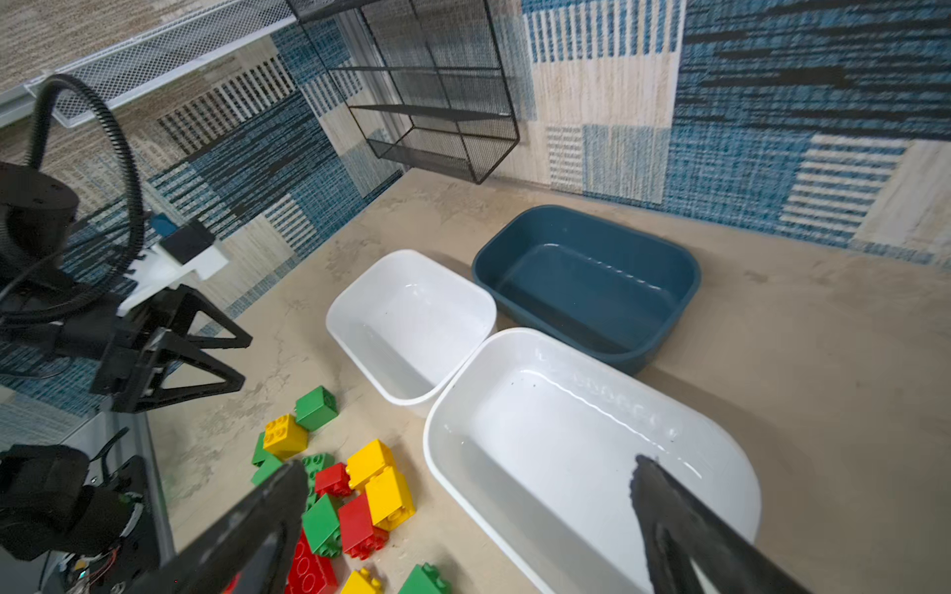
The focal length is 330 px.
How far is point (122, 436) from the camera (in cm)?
53.1
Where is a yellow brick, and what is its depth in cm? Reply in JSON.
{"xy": [388, 489], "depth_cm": 33.4}
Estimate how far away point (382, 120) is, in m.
0.801
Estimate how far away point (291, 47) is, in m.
0.655
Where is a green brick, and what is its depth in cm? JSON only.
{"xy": [424, 574], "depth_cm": 28.1}
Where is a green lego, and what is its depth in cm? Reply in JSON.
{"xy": [315, 409], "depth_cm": 42.7}
